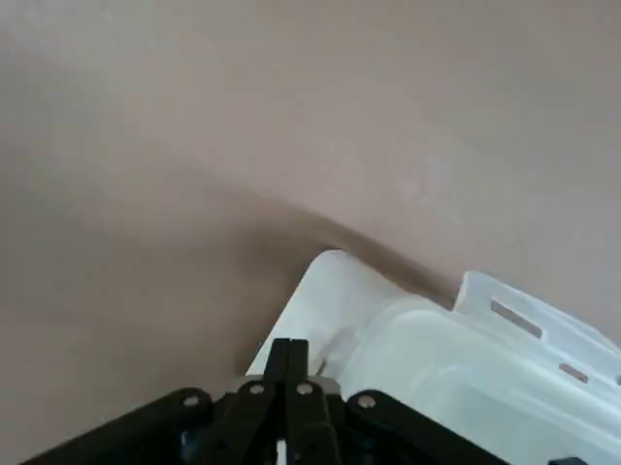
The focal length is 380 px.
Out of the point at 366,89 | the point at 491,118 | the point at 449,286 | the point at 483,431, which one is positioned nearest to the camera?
the point at 483,431

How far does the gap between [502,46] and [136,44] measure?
22.5cm

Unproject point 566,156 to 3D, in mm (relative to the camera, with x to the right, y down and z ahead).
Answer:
(188, -60, 276)

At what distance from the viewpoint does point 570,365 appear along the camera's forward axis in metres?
0.170

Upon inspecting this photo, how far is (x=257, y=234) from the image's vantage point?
24.2 centimetres

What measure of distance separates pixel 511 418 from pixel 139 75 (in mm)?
245

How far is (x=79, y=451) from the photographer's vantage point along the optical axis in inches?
3.29

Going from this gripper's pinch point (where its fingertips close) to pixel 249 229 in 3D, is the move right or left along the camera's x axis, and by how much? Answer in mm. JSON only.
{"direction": "left", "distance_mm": 31}

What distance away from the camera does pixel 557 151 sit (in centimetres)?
27.3

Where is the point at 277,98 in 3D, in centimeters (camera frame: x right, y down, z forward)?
(-2.1, -8.3, 22.4)

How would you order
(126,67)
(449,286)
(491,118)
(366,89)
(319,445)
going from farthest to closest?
(449,286), (491,118), (366,89), (126,67), (319,445)

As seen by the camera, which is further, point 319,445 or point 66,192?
point 66,192

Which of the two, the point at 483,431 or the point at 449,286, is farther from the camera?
the point at 449,286

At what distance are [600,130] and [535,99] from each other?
6.3 centimetres

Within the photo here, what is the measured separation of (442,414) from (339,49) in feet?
0.659

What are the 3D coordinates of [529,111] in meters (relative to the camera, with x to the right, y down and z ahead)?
(0.152, -0.088, 0.261)

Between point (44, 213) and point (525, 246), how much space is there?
1.073 ft

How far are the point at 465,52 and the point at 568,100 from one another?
8.9 cm

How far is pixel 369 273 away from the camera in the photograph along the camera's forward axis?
0.654ft

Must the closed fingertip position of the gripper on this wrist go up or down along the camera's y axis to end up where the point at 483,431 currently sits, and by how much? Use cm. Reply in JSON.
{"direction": "down", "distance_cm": 2.6}

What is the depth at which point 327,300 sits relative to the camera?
7.96 inches

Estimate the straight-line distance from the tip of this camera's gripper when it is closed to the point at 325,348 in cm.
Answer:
1.7

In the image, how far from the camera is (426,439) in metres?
0.086

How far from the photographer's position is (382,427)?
3.60 inches

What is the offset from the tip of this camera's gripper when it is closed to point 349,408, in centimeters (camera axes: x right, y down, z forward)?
(1.9, -0.4, -5.3)

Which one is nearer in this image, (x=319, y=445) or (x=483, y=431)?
(x=319, y=445)

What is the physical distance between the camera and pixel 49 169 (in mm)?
208
